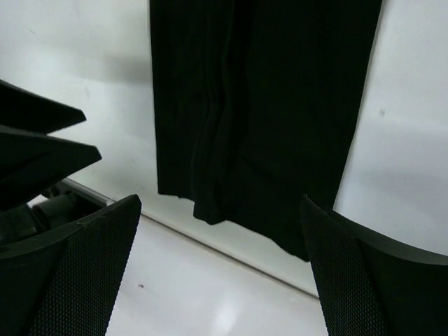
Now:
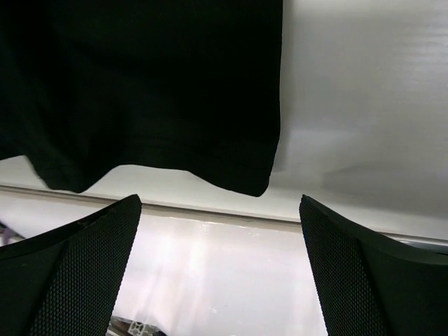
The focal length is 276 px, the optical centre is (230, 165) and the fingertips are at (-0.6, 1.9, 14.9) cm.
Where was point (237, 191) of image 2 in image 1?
[300, 257]
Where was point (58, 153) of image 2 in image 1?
[213, 200]
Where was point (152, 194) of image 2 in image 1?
[234, 248]
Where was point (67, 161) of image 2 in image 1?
[215, 205]
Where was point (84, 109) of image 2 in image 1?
[231, 184]
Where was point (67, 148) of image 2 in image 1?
[218, 200]
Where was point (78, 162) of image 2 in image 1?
[219, 208]
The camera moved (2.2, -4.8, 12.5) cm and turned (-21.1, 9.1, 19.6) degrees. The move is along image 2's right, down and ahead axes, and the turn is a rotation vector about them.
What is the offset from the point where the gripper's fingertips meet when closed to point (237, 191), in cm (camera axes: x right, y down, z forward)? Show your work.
Same point in image 1: (300, 257)
Lens distortion: small
Without the rotation = (300, 257) rotated by (21.1, -9.1, -19.6) degrees = (262, 133)
Shift in y = 133 - 191 = -58 px
Pixels from centre = 133 - 165 = -32 px
Depth = (focal length * move down - pixels from centre * move ahead) / shift = (276 * (-4.8) - (-32) * 12.5) / (-58) = (-1324.8 - (-400)) / (-58) = -924.8 / (-58) = 15.9 cm
Right of the camera = (x - centre x) * depth / focal length = (237 - 230) * 15.9 / 276 = 0.4 cm
Down from the camera = (y - centre y) * depth / focal length = (191 - 165) * 15.9 / 276 = 1.5 cm
Offset = (right, down, depth) - fingertips = (0.4, 1.5, 15.9) - (-0.6, 1.9, 14.9) = (1.0, -0.4, 1.0) cm
Between the fingers? maybe
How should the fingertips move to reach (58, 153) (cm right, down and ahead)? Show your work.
Same point in image 1: (213, 200)
Lens distortion: small
Without the rotation = (213, 200) rotated by (21.1, -9.1, -19.6) degrees = (163, 110)
Shift in x = 163 - 58 = 105 px
Pixels from centre = 163 - 230 = -67 px
Depth = (focal length * move right - pixels from centre * move ahead) / shift = (276 * 2.2 - (-67) * 12.5) / 105 = (607.2 - (-837.5)) / 105 = 1444.7 / 105 = 13.8 cm
Right of the camera = (x - centre x) * depth / focal length = (58 - 230) * 13.8 / 276 = -8.6 cm
Down from the camera = (y - centre y) * depth / focal length = (153 - 165) * 13.8 / 276 = -0.6 cm
Offset = (right, down, depth) - fingertips = (-8.6, -0.6, 13.8) - (-0.6, 1.9, 14.9) = (-8.0, -2.5, -1.1) cm
Between the fingers? no
